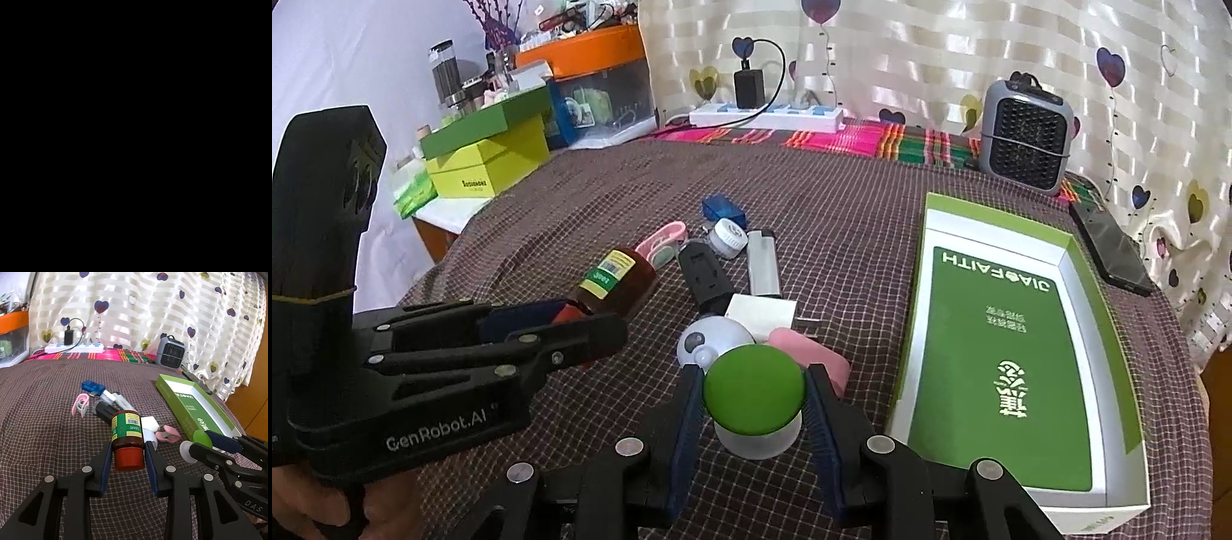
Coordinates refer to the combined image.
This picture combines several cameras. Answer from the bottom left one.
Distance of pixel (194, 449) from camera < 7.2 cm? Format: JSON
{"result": false}
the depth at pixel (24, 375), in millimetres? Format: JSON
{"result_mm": 248}
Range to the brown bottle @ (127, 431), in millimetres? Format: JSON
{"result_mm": 111}
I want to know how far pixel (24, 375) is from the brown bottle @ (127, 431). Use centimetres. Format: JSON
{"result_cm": 34.4}
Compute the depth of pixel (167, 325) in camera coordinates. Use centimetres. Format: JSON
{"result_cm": 52.6}
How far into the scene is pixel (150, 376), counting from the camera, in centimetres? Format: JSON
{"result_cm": 40.1}
